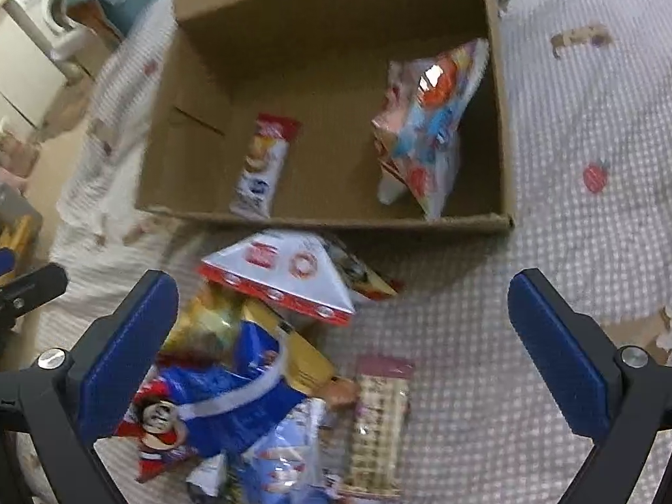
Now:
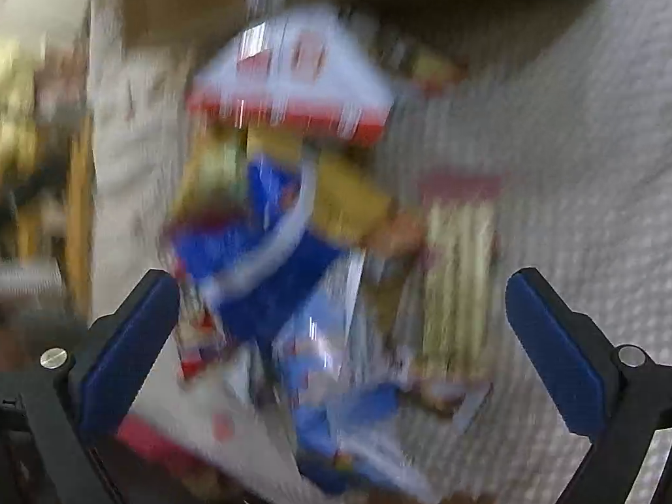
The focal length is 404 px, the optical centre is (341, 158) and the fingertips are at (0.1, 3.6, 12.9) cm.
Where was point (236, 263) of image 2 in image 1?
[222, 394]
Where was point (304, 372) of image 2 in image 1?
[272, 471]
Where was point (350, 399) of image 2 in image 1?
[303, 494]
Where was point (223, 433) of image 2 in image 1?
out of view
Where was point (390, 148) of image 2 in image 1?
[338, 338]
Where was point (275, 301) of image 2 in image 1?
[246, 425]
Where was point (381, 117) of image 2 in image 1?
[348, 317]
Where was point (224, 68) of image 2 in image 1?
[233, 257]
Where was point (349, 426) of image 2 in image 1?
out of view
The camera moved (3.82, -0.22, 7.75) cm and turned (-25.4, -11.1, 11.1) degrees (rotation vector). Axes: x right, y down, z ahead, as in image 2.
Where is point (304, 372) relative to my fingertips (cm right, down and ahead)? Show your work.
Same point in image 1: (272, 471)
Lens distortion: too large to triangulate
Depth ≈ 13.1 cm
Right of the camera ≈ -1.3 cm
Down from the camera ≈ 7.7 cm
Offset = (right, down, depth) - fingertips = (-1.3, 7.7, 13.1) - (0.1, 3.6, 12.9) = (-1.4, 4.1, 0.2) cm
Is that point where the fingertips would close? no
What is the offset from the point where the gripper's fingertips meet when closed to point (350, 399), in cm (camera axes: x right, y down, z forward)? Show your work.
Same point in image 1: (303, 494)
Lens distortion: too large to triangulate
Depth ≈ 12.6 cm
Right of the camera ≈ 0.3 cm
Down from the camera ≈ 8.7 cm
Offset = (right, down, depth) - fingertips = (0.3, 8.7, 12.6) - (0.1, 3.6, 12.9) = (0.2, 5.1, -0.3) cm
Is that point where the fingertips would close? no
